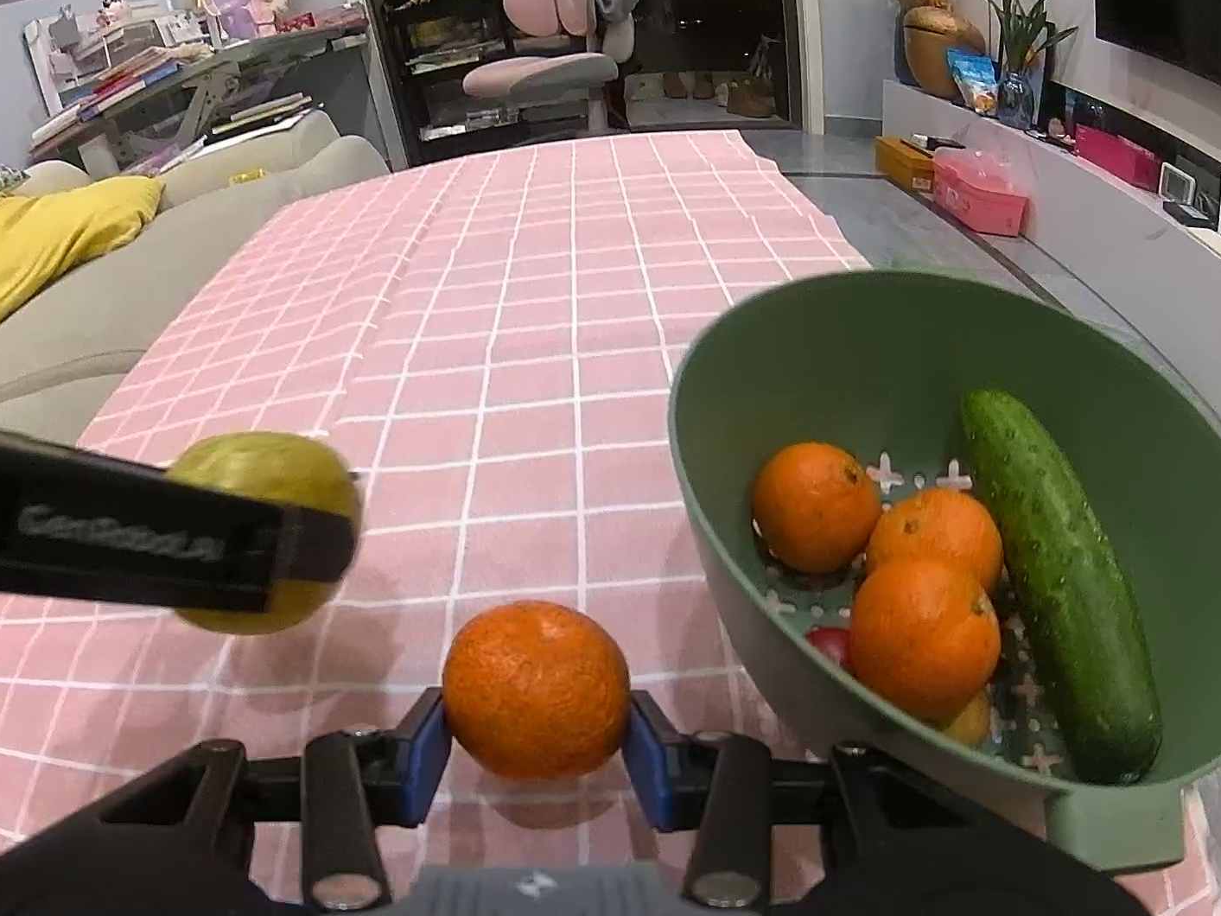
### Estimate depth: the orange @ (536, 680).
12.5 centimetres.

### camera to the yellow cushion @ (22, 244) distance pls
78.0 centimetres.

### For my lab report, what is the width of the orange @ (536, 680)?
3.8 centimetres.

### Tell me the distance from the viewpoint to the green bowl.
21.4 centimetres.

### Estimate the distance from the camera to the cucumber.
12.6 centimetres.

